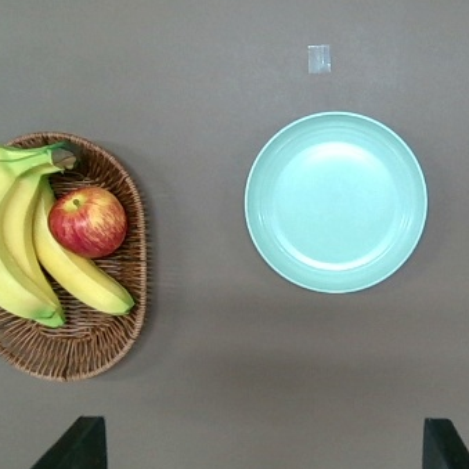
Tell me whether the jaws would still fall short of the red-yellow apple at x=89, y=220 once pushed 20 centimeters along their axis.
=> yes
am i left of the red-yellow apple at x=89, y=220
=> no
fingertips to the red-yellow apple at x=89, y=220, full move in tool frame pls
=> 20.9 centimeters left, 3.5 centimeters up, 39.3 centimeters forward
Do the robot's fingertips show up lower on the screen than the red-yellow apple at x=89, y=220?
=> yes
